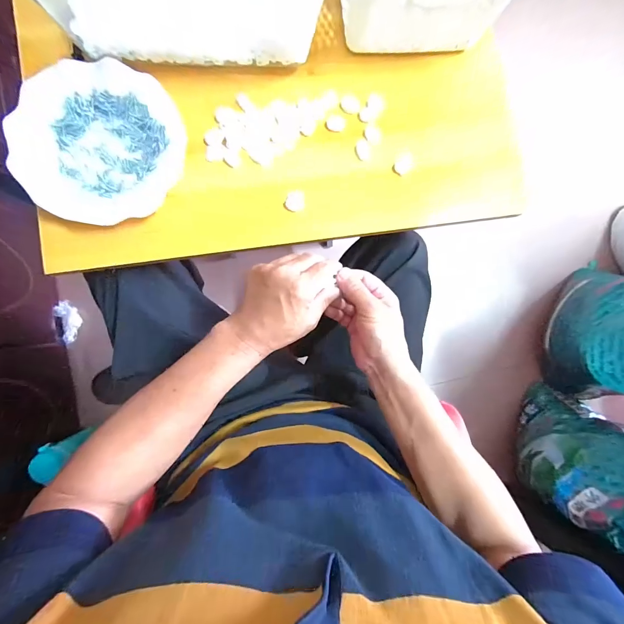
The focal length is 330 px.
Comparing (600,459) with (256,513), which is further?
(600,459)

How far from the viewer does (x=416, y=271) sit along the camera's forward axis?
19.61 inches

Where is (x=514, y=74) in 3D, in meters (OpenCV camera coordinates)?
(0.697, -0.820, 1.127)

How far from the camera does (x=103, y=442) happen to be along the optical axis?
1.008ft

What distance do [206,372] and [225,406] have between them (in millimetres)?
128

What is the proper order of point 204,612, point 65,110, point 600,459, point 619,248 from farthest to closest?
point 619,248
point 600,459
point 65,110
point 204,612

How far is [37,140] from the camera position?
0.362 meters

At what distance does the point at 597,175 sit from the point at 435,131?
0.960m

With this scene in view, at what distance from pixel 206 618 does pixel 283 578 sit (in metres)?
0.052

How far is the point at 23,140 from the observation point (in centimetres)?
35.6

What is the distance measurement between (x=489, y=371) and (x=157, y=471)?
39.54 inches

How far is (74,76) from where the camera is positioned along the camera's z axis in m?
0.371

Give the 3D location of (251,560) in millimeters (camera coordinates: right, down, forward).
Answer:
(-42, 172, 227)

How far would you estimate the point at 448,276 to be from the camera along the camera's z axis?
1071 mm

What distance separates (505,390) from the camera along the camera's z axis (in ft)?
3.356

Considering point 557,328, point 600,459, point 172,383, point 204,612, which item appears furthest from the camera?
point 557,328

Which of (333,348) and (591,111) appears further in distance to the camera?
(591,111)

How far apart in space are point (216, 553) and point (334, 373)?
0.858 ft

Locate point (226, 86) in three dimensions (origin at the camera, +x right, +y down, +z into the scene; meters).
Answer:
(-0.104, -0.276, 0.400)

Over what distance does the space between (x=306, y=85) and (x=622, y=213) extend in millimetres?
1072

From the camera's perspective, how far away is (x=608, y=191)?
3.265 ft

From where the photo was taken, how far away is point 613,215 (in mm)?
987

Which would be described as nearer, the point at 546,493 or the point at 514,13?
the point at 546,493
